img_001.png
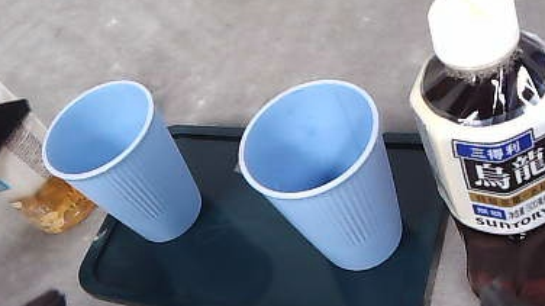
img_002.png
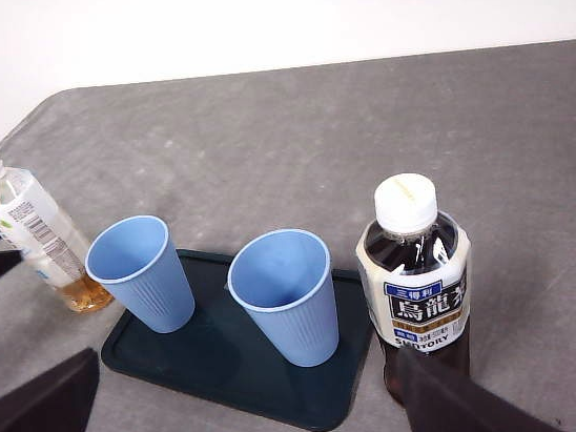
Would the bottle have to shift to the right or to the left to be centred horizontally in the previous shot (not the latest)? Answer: left
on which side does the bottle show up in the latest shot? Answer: left
